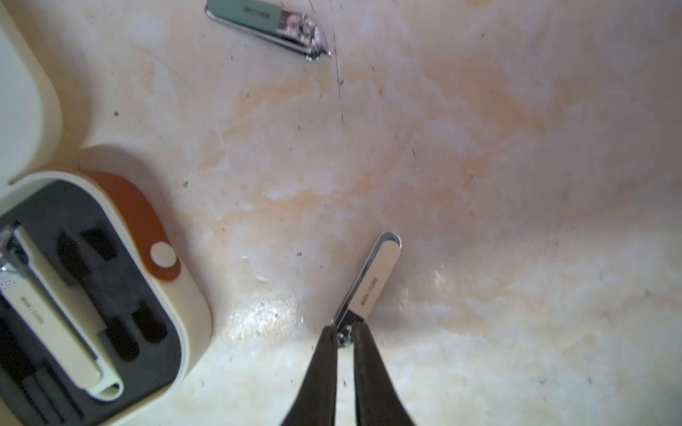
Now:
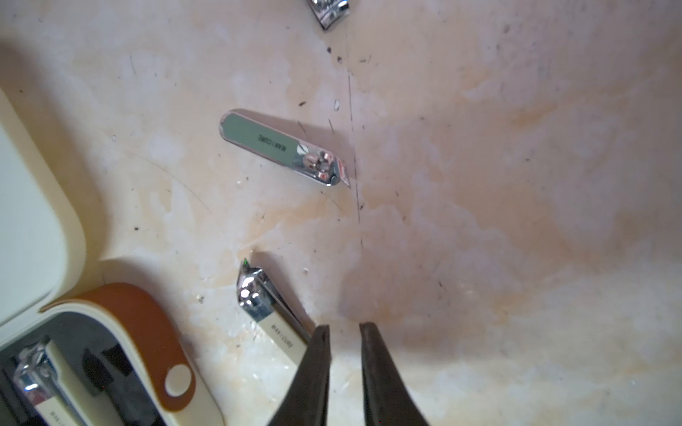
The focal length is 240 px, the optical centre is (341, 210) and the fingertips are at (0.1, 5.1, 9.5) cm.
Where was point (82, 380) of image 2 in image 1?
[55, 267]
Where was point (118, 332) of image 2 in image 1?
[102, 198]
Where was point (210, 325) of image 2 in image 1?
[195, 210]
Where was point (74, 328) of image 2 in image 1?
[48, 209]
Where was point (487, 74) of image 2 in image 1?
out of view
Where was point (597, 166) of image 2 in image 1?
[539, 41]
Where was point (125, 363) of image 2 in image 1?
[106, 243]
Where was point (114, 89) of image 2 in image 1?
out of view
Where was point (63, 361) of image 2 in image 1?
[34, 246]
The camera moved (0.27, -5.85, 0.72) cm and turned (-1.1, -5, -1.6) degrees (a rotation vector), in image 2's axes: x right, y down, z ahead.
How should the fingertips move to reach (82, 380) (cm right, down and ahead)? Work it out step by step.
In image 1: (55, 267)
Lens distortion: small
With the camera's turn undone = (55, 267) rotated by (1.1, 5, 1.6) degrees = (101, 250)
Parallax in y = 250 - 380 = -130 px
Pixels from centre = 250 - 210 = 40 px
Depth = (focal length * move down - pixels from centre * move ahead) / parallax = (240 * (-5.85) - 40 * 0.72) / (-130) = (-1404 - 28.8) / (-130) = -1432.8 / (-130) = 11.0 cm
Right of the camera: about -11.9 cm
Down from the camera: about 7.3 cm
From the fingertips = (right, down, depth) - fingertips = (-11.9, 7.3, 11.0) - (0.1, 5.1, 9.5) = (-12.0, 2.2, 1.5) cm
Between the fingers? no
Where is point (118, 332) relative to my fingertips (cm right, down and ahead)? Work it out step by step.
In image 1: (102, 198)
Lens distortion: small
With the camera's turn undone = (102, 198) rotated by (1.1, 5, 1.6) degrees = (141, 189)
Parallax in y = 189 - 332 = -143 px
Pixels from centre = 189 - 210 = -21 px
Depth = (focal length * move down - pixels from centre * move ahead) / parallax = (240 * (-5.85) - (-21) * 0.72) / (-143) = (-1404 - (-15.12)) / (-143) = -1388.88 / (-143) = 9.7 cm
Right of the camera: about -9.0 cm
Down from the camera: about 4.6 cm
From the fingertips = (right, down, depth) - fingertips = (-9.0, 4.6, 9.7) - (0.1, 5.1, 9.5) = (-9.1, -0.5, 0.2) cm
Between the fingers? no
